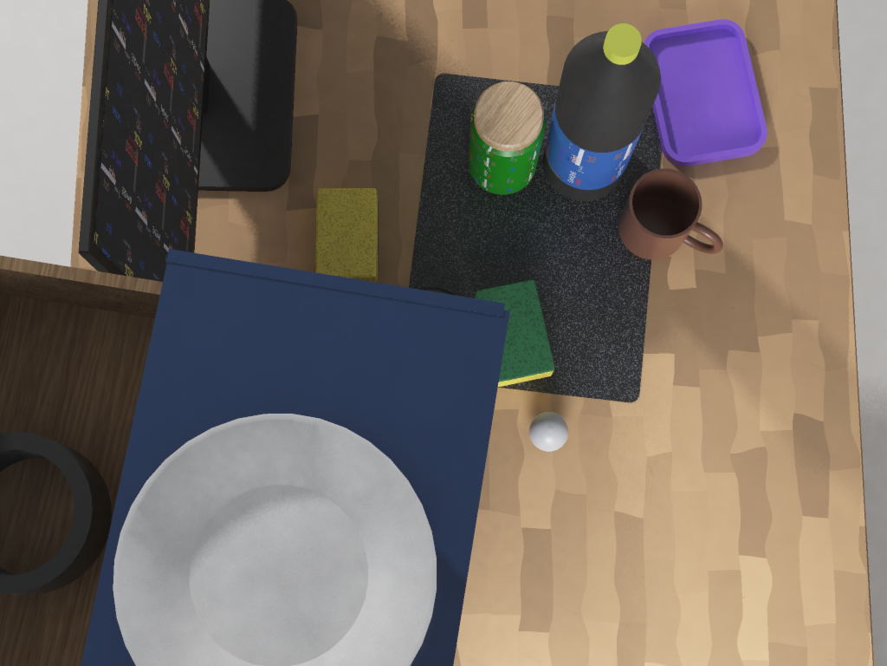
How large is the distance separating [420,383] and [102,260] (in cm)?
32.2

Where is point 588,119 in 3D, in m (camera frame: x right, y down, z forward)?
(0.129, -0.190, 1.166)

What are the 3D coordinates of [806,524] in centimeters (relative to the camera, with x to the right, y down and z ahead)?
(36.6, 19.3, 132.4)

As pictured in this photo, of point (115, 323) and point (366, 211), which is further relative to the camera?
point (366, 211)

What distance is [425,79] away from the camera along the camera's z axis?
4.651 ft

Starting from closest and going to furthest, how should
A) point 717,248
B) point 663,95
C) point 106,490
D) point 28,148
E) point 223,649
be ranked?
point 223,649, point 106,490, point 717,248, point 663,95, point 28,148

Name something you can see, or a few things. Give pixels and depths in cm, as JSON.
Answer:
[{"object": "monitor", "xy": [165, 120], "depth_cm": 114.6}, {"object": "mug", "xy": [664, 214], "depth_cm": 138.3}]

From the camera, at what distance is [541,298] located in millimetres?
1369

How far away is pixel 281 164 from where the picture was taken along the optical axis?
1388 millimetres

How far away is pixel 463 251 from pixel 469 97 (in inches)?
6.77

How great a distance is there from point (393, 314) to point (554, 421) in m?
0.58

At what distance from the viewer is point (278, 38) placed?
141.6 cm

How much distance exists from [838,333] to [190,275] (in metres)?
0.82

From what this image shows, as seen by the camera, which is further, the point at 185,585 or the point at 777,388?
the point at 777,388

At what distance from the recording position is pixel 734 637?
1.30m

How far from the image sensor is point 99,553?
83.7cm

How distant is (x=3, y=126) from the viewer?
7.299 feet

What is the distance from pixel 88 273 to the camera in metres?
0.79
